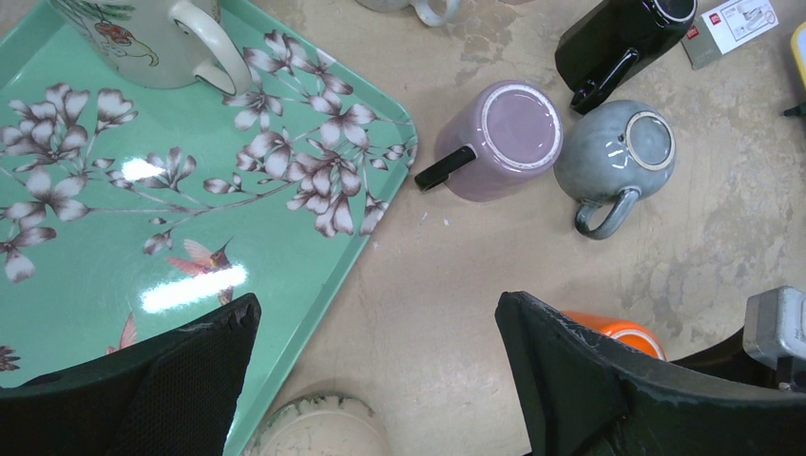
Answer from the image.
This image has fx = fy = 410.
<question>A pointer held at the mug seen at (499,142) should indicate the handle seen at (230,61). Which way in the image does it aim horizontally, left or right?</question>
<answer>left</answer>
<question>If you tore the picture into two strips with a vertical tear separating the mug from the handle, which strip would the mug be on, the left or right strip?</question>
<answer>right</answer>
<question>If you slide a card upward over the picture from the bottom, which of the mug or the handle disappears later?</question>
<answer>the handle</answer>
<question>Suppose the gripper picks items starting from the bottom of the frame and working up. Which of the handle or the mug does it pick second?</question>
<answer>the handle</answer>
